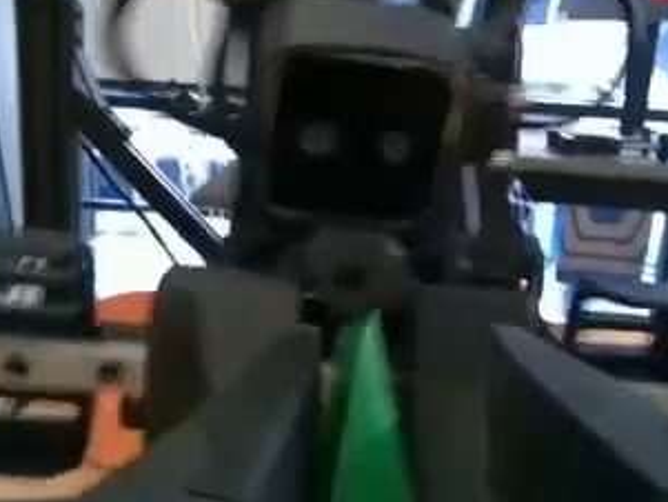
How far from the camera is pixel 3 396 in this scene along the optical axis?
175 mm

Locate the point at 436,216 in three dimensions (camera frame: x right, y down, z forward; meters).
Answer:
(0.026, -0.009, 0.187)

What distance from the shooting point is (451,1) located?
33.8cm

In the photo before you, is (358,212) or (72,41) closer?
(358,212)

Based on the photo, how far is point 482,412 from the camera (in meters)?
0.134

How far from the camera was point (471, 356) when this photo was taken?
144 millimetres

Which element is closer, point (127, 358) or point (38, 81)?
point (127, 358)

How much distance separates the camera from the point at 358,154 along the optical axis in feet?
0.576

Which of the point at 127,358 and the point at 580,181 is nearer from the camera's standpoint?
the point at 127,358

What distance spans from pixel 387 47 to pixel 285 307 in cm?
6.3

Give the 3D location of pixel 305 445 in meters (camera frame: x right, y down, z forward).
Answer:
(-0.003, 0.023, 0.085)

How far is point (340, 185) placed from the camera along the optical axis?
18.0 centimetres

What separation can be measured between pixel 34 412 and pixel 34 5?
44.0 centimetres

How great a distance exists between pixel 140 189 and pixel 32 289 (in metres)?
0.421

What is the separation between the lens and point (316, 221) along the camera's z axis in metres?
0.180

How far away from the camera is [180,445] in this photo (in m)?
0.070

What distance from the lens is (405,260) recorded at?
0.179 m

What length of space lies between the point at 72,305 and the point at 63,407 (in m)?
0.026

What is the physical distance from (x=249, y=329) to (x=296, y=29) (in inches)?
2.72

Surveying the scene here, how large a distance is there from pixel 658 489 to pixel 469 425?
0.072m

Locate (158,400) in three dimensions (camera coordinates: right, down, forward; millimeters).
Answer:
(-35, 30, 147)

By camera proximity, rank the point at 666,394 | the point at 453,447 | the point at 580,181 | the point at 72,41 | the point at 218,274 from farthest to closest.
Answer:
the point at 580,181
the point at 72,41
the point at 666,394
the point at 218,274
the point at 453,447

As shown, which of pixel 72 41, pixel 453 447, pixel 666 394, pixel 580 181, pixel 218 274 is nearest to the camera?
pixel 453 447
